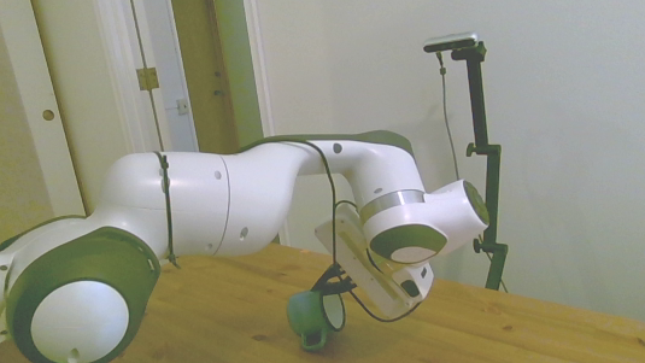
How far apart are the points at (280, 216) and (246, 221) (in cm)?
3.9
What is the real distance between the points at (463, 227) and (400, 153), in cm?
12.4
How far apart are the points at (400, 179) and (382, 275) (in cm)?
20.9
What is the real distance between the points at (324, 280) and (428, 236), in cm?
28.3
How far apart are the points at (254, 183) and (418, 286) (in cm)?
36.5
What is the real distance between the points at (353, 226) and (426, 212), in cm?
16.7
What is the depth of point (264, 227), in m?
0.464
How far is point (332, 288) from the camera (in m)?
0.823
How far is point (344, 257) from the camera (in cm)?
77.2
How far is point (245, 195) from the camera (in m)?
0.451
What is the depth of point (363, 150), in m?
0.622
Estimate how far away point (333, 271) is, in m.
0.806
